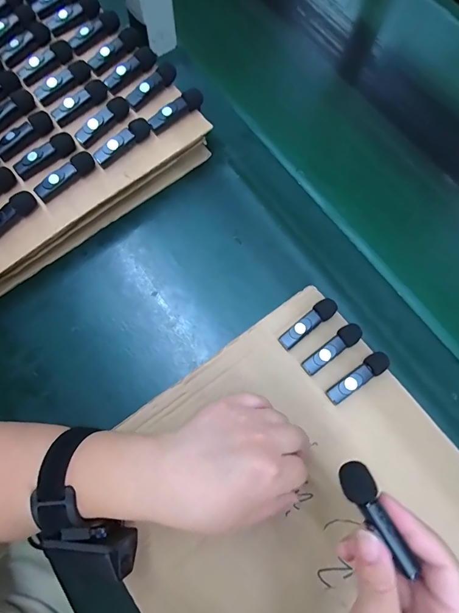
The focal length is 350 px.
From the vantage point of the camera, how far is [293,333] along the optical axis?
1.092ft

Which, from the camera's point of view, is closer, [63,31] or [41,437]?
[41,437]

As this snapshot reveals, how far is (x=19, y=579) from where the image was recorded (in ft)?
1.089

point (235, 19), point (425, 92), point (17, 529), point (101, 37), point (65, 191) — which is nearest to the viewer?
point (17, 529)

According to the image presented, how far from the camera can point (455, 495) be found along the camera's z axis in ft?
1.030

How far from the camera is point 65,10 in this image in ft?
1.291

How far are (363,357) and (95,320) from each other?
0.271 metres

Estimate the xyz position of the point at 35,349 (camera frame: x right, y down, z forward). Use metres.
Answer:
(-0.195, 0.043, 0.351)

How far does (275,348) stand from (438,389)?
0.157 m

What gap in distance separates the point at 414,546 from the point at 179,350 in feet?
0.769

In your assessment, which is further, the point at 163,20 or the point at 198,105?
the point at 163,20

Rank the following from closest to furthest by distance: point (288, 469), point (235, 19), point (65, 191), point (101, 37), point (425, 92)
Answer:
point (288, 469) → point (65, 191) → point (101, 37) → point (235, 19) → point (425, 92)

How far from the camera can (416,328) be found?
0.354 meters

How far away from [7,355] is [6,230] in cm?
12.4

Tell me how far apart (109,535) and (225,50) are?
56.3 cm

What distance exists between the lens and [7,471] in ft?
0.867

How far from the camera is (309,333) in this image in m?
0.340

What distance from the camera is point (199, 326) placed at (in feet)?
1.167

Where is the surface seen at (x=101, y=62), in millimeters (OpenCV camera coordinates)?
(-139, -266, 379)

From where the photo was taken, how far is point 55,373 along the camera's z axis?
0.345 metres

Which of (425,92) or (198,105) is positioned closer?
(198,105)

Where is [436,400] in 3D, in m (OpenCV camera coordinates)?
(0.194, 0.087, 0.326)

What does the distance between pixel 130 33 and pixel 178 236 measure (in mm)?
235
